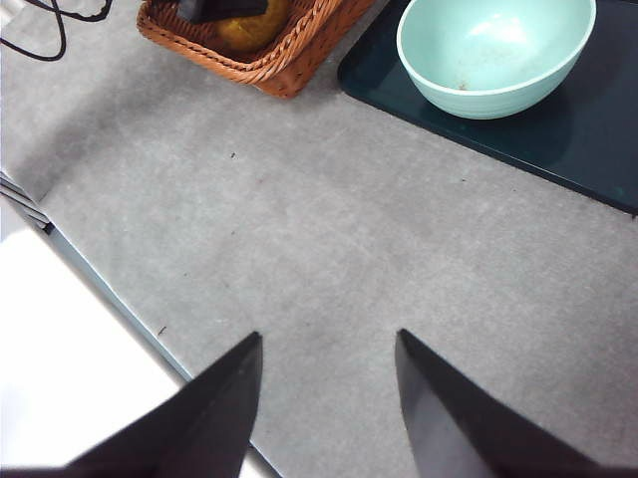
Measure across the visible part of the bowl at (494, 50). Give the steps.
Actual size ~ 10.4 cm
Edges: (401, 60), (576, 60)
Size in the image = 576 - 401 = 175 px
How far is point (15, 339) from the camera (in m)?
0.389
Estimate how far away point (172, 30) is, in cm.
44.1
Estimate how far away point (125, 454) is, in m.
0.069
